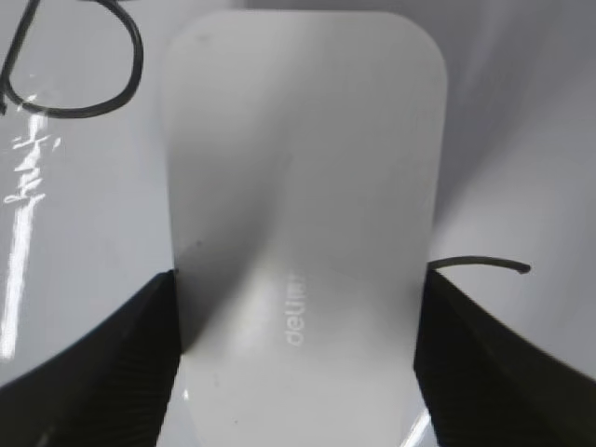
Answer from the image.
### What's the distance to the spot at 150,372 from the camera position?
9.2 centimeters

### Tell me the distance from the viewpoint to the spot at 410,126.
9.8 centimeters

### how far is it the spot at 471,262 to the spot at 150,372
11.2 centimeters

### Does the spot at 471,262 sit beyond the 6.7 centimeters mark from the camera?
yep

